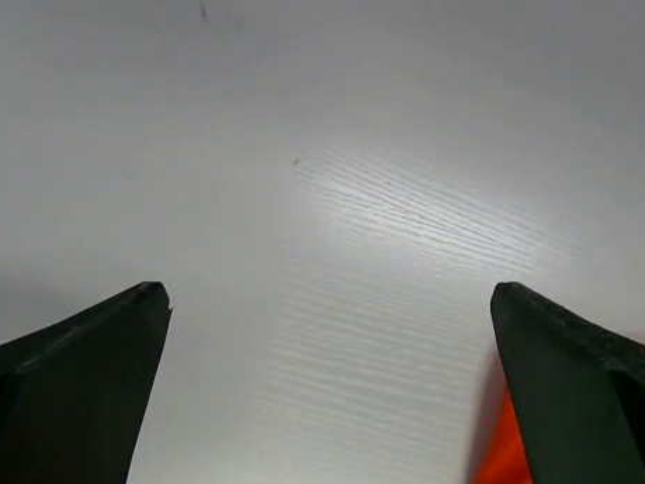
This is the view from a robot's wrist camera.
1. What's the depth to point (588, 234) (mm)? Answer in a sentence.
The estimated depth of point (588, 234) from the camera is 350 mm.
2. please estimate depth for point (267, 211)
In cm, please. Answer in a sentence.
The distance between the lens and point (267, 211) is 30.5 cm.
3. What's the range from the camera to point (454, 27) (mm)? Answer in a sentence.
The distance between the lens and point (454, 27) is 327 mm.
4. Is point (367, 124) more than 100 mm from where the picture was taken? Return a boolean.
true
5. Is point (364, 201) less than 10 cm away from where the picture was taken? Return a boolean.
false
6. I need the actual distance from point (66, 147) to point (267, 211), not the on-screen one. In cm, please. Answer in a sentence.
Going straight from point (66, 147) to point (267, 211) covers 10.6 cm.
